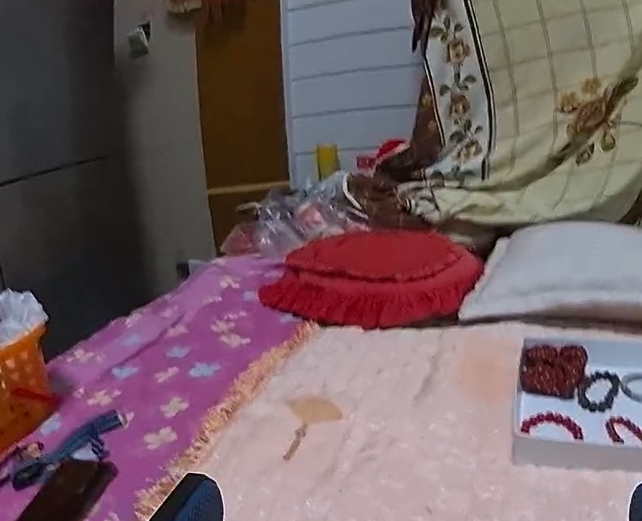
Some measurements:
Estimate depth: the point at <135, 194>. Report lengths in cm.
about 188.1 cm

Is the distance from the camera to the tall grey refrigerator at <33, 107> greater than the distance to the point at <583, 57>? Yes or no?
yes

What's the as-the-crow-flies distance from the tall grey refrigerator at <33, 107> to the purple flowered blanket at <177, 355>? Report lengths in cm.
about 97.2 cm

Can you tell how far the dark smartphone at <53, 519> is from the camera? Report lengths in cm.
about 36.9 cm

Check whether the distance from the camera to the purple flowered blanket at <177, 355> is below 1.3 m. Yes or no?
yes

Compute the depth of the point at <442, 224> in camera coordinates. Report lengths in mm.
about 1098 mm

